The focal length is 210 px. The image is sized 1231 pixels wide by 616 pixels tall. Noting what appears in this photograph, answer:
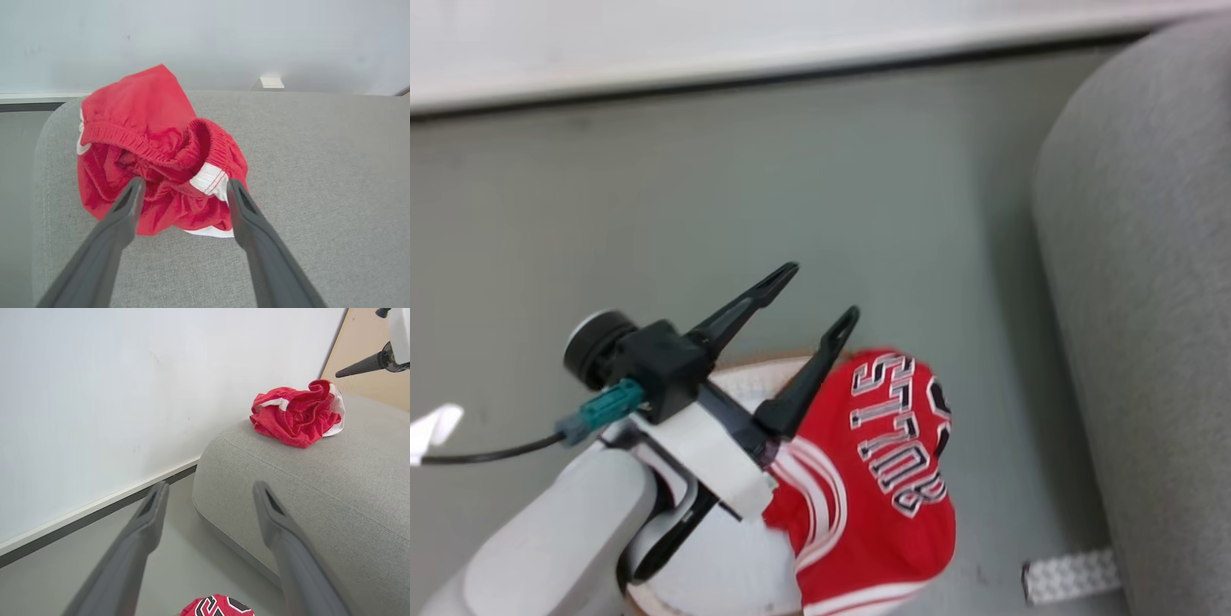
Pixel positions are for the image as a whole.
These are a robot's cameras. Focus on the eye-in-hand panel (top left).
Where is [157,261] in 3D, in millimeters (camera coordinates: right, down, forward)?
(-48, 108, 200)

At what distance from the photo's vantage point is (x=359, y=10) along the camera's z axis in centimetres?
45.2

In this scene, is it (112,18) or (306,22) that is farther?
(306,22)

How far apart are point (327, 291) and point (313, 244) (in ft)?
0.16

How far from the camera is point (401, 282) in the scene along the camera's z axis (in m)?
0.24

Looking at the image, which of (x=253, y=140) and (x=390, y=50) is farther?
(x=390, y=50)

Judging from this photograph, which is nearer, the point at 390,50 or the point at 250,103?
the point at 250,103

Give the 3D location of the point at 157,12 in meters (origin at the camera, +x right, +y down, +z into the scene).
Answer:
(-0.090, -0.260, 0.397)

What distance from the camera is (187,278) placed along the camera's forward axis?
0.644 feet

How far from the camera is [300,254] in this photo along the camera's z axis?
0.732 feet

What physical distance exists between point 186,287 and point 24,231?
480mm

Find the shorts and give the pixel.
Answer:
(155,162)

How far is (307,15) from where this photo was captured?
45.1 cm

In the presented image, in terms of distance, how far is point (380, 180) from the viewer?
11.67 inches

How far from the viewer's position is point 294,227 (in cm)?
23.4

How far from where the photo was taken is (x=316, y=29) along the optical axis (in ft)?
1.59

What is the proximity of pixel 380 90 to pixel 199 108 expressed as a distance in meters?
0.76

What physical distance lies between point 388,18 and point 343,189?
0.45m
